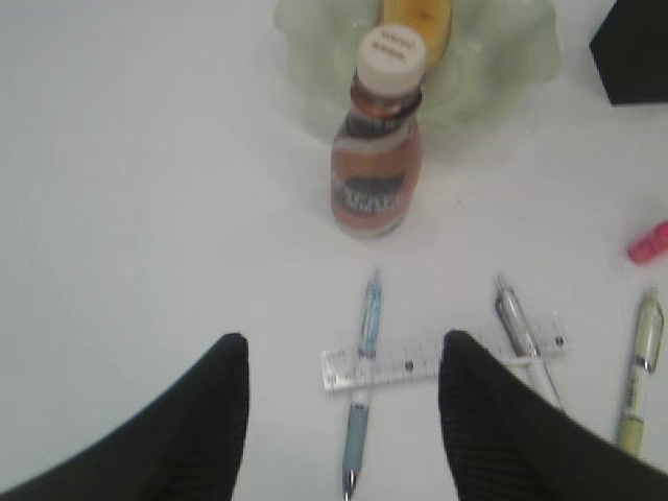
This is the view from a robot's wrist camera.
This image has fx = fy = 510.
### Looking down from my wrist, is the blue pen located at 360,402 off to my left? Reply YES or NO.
NO

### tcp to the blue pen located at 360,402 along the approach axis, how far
approx. 16.0 cm

